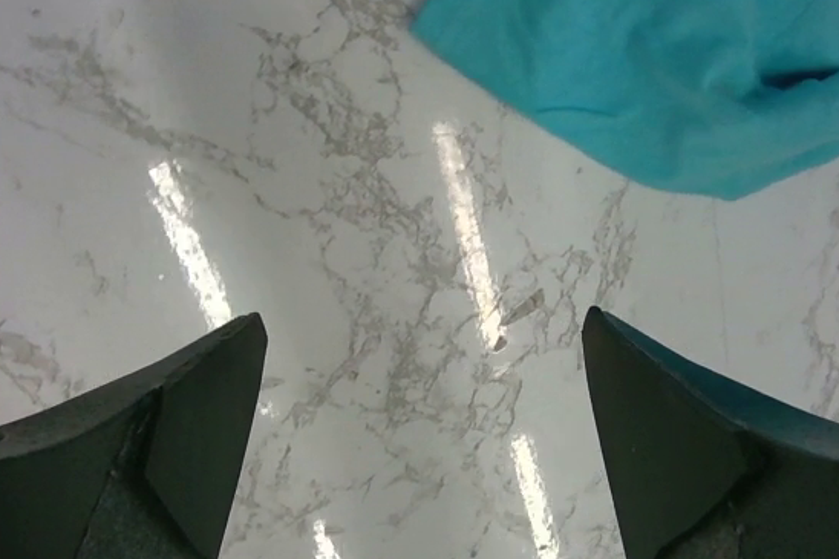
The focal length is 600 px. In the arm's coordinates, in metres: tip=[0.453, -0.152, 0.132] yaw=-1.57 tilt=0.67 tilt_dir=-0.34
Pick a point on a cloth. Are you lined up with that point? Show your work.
Cloth: at (705, 34)
Going straight down, the gripper lands at: (352, 229)
Gap right in the image ≈ 0.140 m
Gap up in the image ≈ 0.080 m
Image right, in the arm's axes = (cos(yaw), sin(yaw)) = (cos(-1.57), sin(-1.57)) = (0.001, -1.000)
Image up, in the arm's axes = (-sin(yaw), cos(yaw)) = (1.000, 0.001)
Move = gap right × image right + gap up × image up = 0.140 × (0.001, -1.000) + 0.080 × (1.000, 0.001) = (0.080, -0.140) m
New position = tip + move = (0.453, -0.152) + (0.080, -0.140) = (0.533, -0.292) m
Distance to move = √(0.080² + (-0.140)²) = 0.161 m
Lined up (within 0.02 m)? 0.161 ≥ 0.02, so no
